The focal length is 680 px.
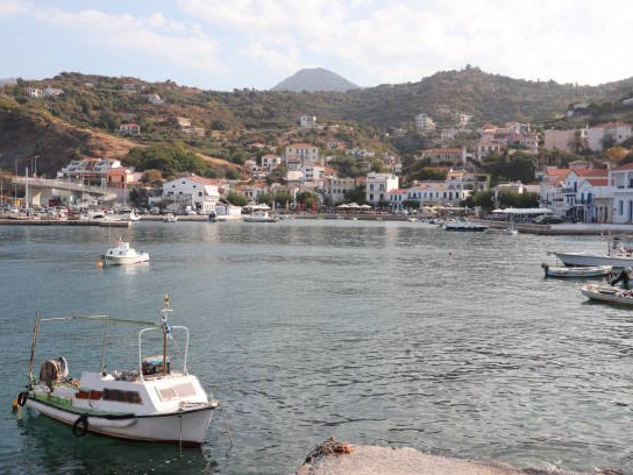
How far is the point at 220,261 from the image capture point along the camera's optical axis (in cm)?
5468

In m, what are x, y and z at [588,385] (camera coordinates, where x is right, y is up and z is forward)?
(7.82, -4.27, 19.56)

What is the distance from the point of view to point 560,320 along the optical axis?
29697mm

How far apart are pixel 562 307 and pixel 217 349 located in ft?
59.7

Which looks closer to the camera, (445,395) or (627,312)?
(445,395)

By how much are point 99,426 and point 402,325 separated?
15.9 m

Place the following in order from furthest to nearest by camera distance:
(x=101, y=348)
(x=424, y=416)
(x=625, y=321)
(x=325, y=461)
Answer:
(x=625, y=321)
(x=101, y=348)
(x=424, y=416)
(x=325, y=461)

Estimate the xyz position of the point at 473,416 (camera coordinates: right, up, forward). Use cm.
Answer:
(393, -449, 1702)

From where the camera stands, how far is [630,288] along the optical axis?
37.1 meters

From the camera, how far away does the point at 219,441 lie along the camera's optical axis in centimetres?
1531

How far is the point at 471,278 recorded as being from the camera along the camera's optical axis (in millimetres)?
44426

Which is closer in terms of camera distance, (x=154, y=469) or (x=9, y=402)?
(x=154, y=469)

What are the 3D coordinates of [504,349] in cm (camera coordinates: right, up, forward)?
(666, -398, 2406)

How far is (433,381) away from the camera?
1997 centimetres

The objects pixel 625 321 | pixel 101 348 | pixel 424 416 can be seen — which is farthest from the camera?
pixel 625 321

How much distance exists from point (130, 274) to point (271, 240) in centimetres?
3451

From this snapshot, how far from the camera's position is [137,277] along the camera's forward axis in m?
43.7

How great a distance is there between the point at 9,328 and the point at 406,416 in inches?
684

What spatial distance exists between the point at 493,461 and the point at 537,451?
1.38 m

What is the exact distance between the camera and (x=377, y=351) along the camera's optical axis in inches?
931

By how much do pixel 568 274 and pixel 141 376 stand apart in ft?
116

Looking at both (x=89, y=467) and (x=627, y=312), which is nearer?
(x=89, y=467)

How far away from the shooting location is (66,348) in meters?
23.3
